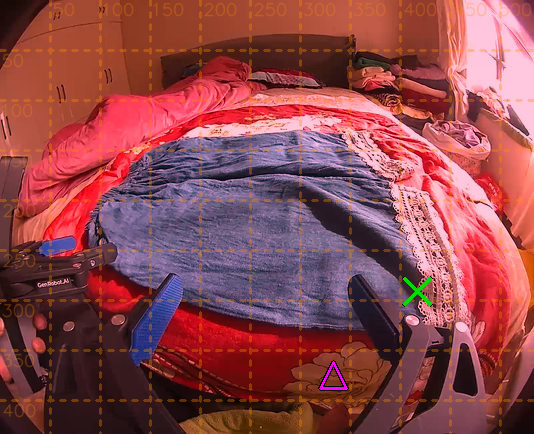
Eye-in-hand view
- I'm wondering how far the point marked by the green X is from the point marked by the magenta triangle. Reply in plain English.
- Going straight from the point marked by the magenta triangle to the point marked by the green X covers 10.7 cm.
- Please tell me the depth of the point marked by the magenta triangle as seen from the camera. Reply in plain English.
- Along the camera's viewing axis, the point marked by the magenta triangle is 13.4 cm out.
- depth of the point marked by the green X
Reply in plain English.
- The point marked by the green X has a depth from the camera of 14.0 cm.
